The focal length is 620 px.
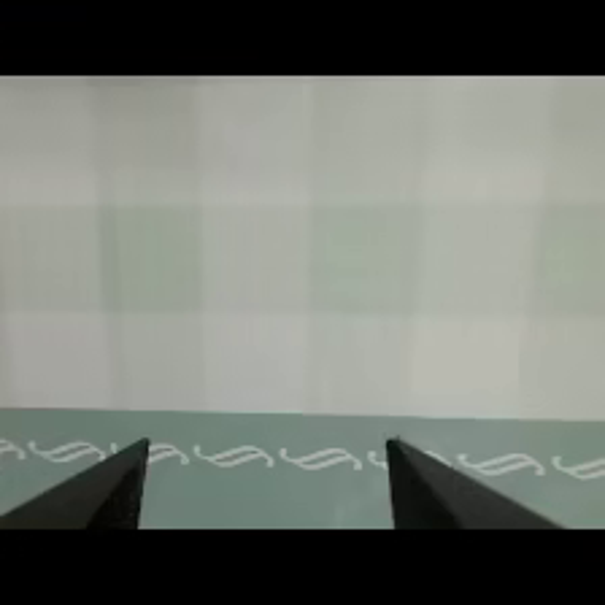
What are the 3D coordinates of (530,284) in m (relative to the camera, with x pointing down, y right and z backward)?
(-0.020, 0.103, -0.238)

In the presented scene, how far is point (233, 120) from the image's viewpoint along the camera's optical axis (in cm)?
22.9

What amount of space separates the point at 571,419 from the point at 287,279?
0.422 ft

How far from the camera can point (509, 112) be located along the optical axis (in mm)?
220

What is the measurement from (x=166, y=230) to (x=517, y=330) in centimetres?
14.4

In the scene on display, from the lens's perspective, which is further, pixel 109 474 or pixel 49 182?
pixel 49 182

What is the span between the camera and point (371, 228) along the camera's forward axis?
23.7 centimetres

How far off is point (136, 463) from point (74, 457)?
0.114 metres

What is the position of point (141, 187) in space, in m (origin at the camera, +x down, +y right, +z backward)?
(-0.058, -0.047, -0.240)

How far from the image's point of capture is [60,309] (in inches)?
10.17

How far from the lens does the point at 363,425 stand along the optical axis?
26.2cm

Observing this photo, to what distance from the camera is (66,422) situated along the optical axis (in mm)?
274

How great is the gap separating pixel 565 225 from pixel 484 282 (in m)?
0.035

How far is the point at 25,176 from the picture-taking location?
243 mm

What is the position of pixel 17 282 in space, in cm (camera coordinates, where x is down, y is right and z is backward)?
(-2.2, -10.1, -25.6)

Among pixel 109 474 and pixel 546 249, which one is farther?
pixel 546 249

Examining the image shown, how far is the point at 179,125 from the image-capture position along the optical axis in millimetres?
231

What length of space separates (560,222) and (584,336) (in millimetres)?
46

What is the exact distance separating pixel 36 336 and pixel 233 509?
11.5 cm

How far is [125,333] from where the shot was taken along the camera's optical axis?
0.850ft
